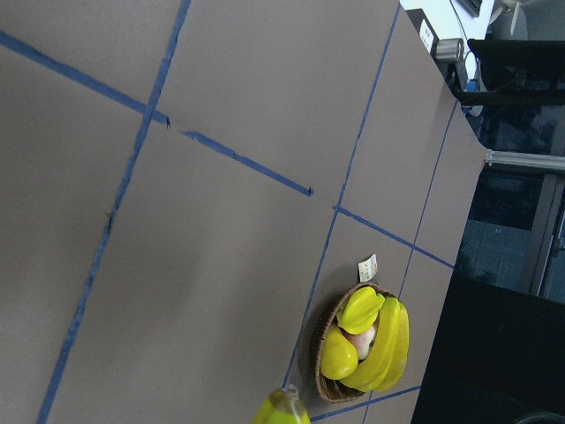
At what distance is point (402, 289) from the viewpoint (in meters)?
1.020

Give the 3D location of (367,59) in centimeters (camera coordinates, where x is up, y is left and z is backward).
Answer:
(26.3, -14.4, -69.8)

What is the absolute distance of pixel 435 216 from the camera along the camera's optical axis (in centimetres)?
111.1

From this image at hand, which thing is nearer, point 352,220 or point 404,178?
point 352,220

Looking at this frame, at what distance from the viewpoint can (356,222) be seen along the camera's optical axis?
77.4cm

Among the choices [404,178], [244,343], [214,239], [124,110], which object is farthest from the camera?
[404,178]

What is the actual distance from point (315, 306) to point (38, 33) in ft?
1.829

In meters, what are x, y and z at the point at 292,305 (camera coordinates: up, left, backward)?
(-0.146, -0.016, -0.661)

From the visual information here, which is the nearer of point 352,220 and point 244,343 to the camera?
point 244,343

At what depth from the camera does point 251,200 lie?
1.774ft

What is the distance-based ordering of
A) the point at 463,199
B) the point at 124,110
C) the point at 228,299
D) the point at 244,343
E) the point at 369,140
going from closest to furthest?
the point at 124,110
the point at 228,299
the point at 244,343
the point at 369,140
the point at 463,199

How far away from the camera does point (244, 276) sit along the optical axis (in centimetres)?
56.0

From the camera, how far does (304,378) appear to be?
72.9 centimetres

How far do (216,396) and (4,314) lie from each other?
12.21 inches

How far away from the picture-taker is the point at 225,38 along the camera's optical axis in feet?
1.509

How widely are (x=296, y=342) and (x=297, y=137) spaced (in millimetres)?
341

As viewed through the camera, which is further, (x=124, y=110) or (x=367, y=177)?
(x=367, y=177)

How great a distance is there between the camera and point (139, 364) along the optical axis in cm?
45.2

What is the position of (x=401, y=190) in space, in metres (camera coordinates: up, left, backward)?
(0.053, -0.260, -0.905)

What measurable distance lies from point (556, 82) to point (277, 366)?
1066 mm

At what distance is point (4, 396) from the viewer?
1.146ft

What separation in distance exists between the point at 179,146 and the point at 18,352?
0.241 m

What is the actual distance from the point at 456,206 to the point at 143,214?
1058mm
